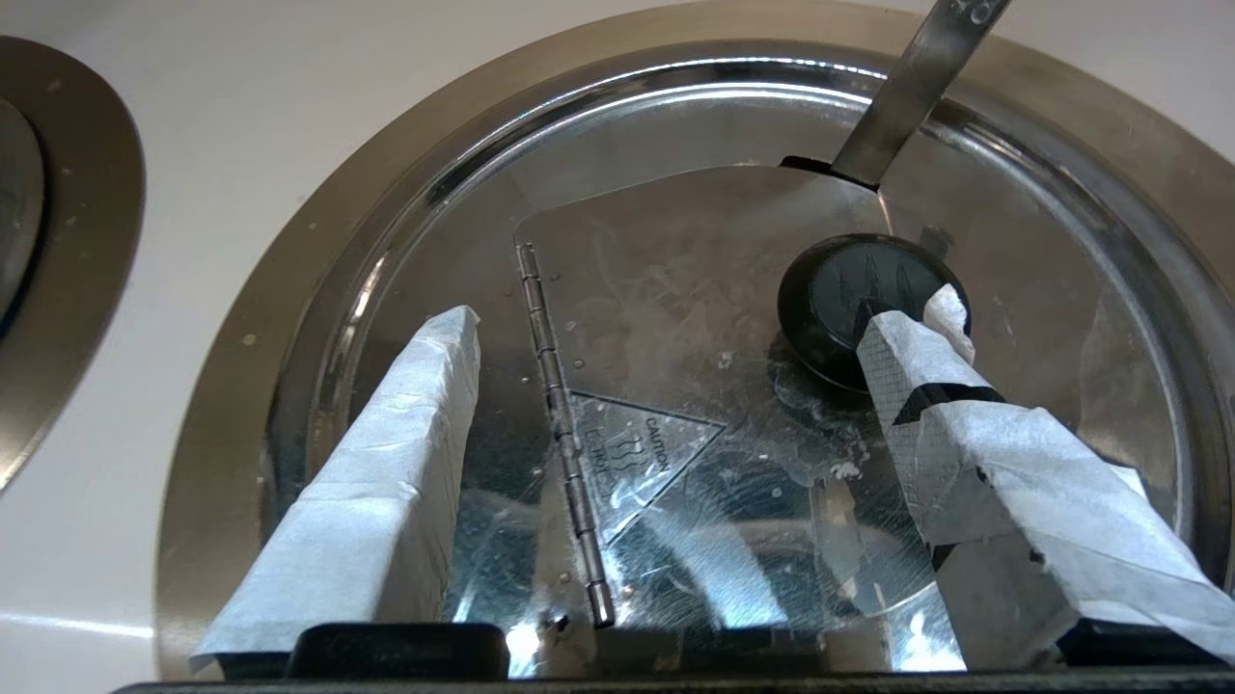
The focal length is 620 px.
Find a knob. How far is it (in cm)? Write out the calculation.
Location: (858, 288)
Edges: (791, 345), (941, 261)
Span in the image = √((941 − 791)² + (345 − 261)²) = 172 px
True span ≈ 3.9 cm
Depth = focal length × true span / span in the image = 620 × 3.9 / 172 = 14.1 cm
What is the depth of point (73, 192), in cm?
22.2
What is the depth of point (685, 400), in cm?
15.9
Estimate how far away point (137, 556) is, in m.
0.156
